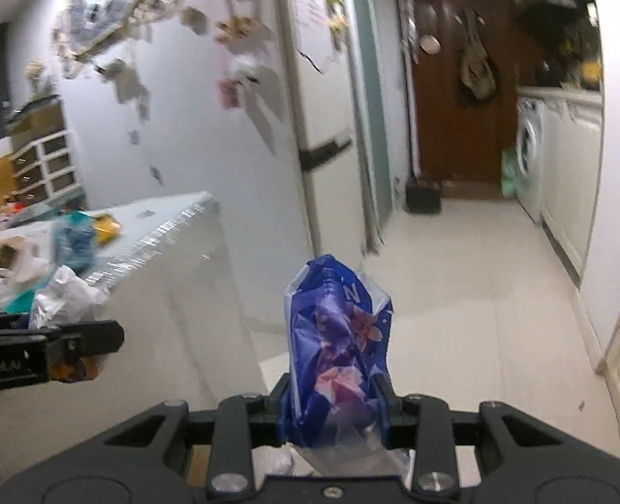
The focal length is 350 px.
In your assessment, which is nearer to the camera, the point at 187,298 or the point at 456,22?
the point at 187,298

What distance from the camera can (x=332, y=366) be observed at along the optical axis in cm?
11.4

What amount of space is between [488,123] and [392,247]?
155.8 cm

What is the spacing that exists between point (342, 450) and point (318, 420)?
0.051ft

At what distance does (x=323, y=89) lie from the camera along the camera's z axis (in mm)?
1151

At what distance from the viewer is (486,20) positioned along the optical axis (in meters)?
2.17

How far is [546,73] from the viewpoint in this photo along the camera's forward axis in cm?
187.6

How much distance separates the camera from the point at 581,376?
2.942 ft

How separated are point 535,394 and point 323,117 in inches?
46.17

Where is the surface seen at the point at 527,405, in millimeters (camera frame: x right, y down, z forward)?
(678, 463, 870)

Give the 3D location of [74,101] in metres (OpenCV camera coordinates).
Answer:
(-1.098, -0.732, 1.260)

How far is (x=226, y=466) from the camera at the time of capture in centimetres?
5.9

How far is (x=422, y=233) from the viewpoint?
211.2 centimetres

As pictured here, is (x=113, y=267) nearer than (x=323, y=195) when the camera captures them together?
Yes

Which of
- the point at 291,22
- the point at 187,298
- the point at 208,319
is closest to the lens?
the point at 187,298

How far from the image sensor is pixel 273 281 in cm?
131.2

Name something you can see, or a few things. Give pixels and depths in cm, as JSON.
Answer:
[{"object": "blue floral packet", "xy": [336, 349], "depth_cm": 11.8}]

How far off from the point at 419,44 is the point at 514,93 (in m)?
0.87
